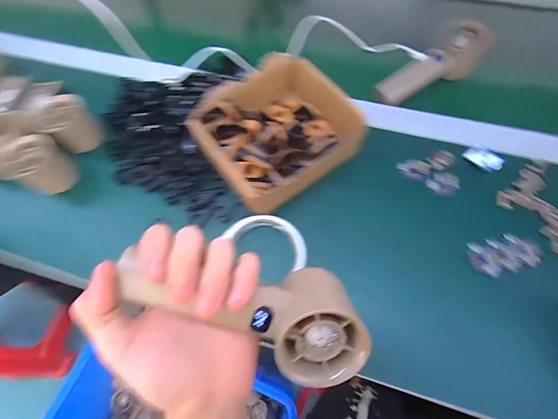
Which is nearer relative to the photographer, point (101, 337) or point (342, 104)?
point (101, 337)

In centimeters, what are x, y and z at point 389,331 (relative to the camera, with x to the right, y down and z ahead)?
(17.7, 19.5, 44.1)

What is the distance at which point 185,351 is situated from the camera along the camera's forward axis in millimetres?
166

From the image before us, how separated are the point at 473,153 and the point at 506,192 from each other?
0.06 m

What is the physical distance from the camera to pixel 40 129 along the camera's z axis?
335 mm

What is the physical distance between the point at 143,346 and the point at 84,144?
321mm

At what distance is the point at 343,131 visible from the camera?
364mm

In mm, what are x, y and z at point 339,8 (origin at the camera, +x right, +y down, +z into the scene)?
(215, -718, 982)

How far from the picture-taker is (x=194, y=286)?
0.16m

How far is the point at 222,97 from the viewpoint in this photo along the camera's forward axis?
1.108ft

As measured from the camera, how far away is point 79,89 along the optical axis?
0.44m

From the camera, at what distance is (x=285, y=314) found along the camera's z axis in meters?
0.17

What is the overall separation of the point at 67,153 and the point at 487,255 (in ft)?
1.70

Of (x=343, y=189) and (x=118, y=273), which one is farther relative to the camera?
(x=343, y=189)

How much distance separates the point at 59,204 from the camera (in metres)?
0.37

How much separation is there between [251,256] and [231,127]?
0.21 metres

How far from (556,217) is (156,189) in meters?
0.47

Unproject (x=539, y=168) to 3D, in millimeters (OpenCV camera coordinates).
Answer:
(319, -51, 338)

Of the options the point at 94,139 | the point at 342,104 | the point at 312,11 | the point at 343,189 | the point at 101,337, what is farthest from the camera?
the point at 312,11

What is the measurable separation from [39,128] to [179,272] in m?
0.32

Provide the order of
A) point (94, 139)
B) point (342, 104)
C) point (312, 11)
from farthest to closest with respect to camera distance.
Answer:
point (312, 11) > point (94, 139) > point (342, 104)

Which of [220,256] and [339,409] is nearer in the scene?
[220,256]

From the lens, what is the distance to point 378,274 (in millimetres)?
456
